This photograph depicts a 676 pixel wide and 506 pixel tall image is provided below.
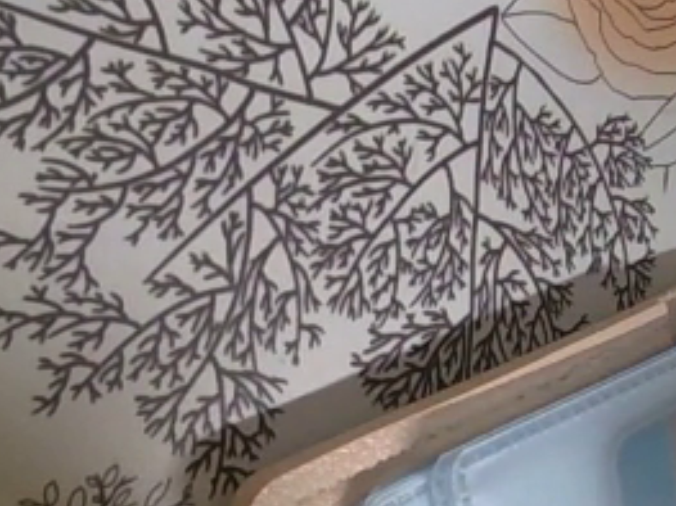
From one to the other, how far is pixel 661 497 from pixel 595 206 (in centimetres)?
3.4

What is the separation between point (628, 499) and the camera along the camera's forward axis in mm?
114

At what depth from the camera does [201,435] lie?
0.093 m

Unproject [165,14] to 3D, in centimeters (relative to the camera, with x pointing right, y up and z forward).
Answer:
(-1.6, 2.2, 9.1)

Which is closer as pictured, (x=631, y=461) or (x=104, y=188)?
(x=104, y=188)

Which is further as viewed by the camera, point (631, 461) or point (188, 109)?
point (631, 461)

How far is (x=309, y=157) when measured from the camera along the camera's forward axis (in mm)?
99

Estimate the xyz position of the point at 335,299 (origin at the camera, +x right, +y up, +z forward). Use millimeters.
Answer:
(0, -5, 101)

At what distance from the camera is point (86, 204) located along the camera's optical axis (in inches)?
3.40

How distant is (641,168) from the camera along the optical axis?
0.126 metres

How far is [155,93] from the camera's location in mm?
90

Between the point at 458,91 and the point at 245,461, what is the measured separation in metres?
0.045

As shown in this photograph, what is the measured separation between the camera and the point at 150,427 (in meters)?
0.090

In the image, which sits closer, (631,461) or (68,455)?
(68,455)

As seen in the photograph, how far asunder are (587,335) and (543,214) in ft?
0.048

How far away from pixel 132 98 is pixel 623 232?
0.064 metres

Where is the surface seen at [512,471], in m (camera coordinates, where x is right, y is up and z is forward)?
(0.018, -0.023, 0.106)

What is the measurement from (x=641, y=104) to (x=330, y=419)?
0.185 ft

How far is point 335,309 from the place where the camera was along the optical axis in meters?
0.101

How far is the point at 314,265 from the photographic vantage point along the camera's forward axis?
10.0cm
